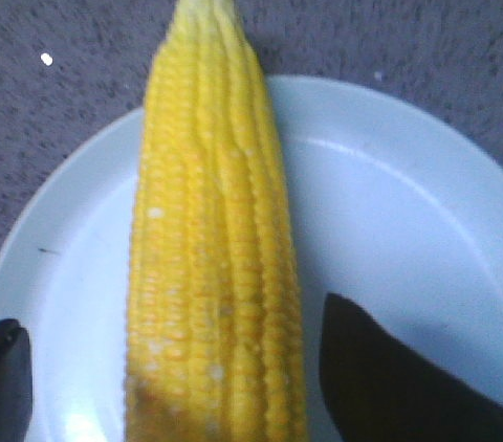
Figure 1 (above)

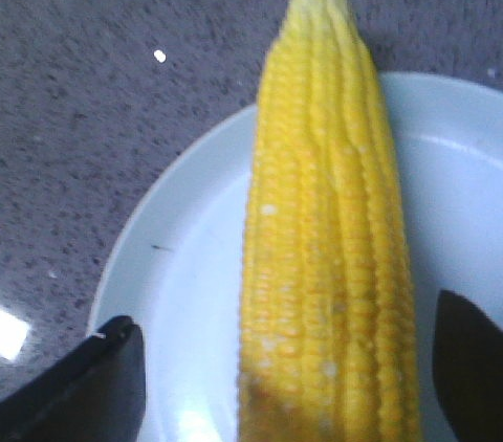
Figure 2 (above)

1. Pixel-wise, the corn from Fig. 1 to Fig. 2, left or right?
right
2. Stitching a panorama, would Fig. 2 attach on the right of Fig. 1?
no
